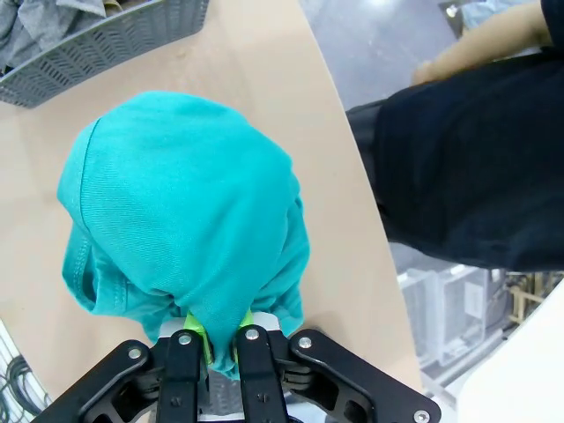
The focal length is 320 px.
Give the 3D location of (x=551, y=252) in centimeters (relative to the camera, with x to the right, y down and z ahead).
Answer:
(33.4, 4.2, 29.3)

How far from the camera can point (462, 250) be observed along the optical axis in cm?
43.2

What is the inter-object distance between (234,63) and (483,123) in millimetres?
337

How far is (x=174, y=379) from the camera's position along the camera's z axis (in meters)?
0.081

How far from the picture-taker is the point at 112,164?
0.106 m

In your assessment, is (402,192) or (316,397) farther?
(402,192)

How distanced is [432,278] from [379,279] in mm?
1128

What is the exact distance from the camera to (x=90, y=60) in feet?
0.973

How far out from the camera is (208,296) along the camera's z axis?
0.111 metres

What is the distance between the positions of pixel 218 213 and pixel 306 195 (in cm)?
32.0

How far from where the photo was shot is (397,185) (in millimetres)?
508

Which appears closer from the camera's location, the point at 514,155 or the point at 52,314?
the point at 514,155

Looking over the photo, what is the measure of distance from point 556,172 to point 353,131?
1.281 feet

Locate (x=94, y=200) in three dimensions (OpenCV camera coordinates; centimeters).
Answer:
(-7.1, -0.7, 10.6)

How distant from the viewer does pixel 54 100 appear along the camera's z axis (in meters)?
0.331

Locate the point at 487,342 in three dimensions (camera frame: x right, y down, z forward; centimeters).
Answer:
(133.1, 79.8, 165.5)

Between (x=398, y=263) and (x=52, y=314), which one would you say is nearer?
(x=52, y=314)

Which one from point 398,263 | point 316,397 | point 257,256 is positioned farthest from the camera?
point 398,263

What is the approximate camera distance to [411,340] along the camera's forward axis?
0.499 metres

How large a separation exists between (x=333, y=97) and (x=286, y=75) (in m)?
0.073

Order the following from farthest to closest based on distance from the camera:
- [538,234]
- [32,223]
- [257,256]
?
[32,223]
[538,234]
[257,256]

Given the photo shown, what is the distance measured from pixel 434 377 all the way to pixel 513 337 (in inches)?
48.04

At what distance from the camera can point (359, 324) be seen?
468 millimetres
